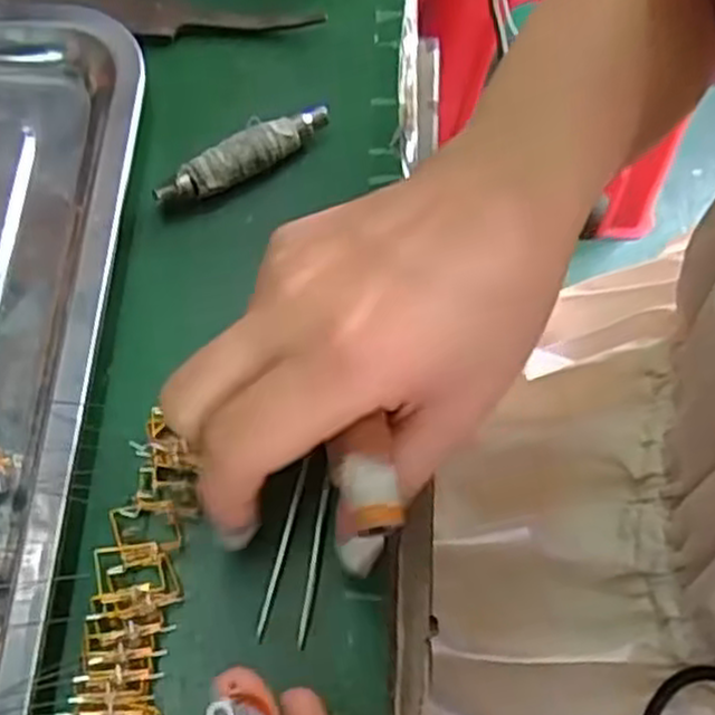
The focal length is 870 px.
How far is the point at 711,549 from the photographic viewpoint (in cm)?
31.8

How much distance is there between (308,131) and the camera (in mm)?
330

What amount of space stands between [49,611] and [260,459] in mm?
84

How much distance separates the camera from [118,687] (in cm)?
23.8

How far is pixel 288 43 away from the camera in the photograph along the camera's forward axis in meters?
0.361

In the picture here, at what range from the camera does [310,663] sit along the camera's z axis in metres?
0.256

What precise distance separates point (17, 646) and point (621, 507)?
25.4 centimetres

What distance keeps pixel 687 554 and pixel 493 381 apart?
0.158 m

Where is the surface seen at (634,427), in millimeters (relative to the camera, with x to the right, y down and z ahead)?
(118, 31, 396)

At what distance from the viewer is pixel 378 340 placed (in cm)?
21.1

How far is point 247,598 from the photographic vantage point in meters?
0.263

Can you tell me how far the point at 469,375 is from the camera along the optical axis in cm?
22.6

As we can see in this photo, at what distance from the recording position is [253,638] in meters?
0.259

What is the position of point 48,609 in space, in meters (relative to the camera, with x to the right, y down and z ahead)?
(-0.090, 0.073, 0.240)

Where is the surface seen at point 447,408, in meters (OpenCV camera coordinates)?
(0.022, 0.014, 0.231)

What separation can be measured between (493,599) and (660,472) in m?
0.126
